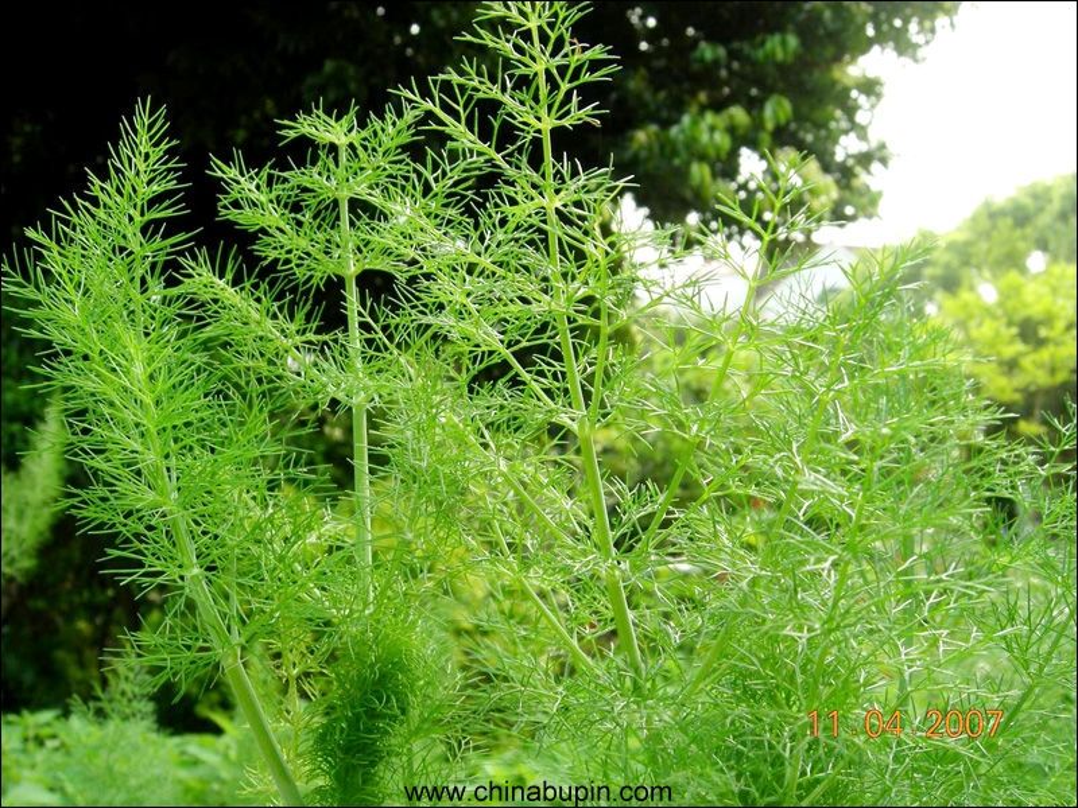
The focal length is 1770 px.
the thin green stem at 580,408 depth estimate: 69 centimetres.
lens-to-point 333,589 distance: 72 centimetres.
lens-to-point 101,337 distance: 71 centimetres.
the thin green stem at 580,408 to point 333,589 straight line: 13 centimetres.
